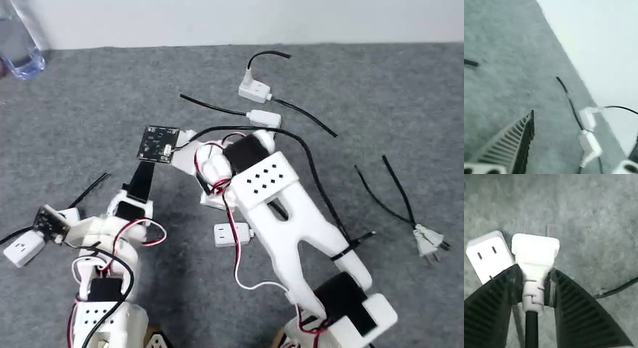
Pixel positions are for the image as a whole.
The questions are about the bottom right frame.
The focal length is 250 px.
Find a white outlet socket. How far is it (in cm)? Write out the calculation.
Location: (490, 256)
Opposite edges: (472, 264), (507, 246)
Size in the image = sqrt((507 - 472)^2 + (264 - 246)^2) = 39 px
Real size ≈ 3.2 cm
Depth = focal length * real size / size in the image = 250 * 3.2 / 39 = 20.5 cm
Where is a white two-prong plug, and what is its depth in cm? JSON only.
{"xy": [535, 249], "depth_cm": 13.3}
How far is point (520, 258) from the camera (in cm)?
13.4
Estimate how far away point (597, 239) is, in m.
0.233
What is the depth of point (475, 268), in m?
0.201
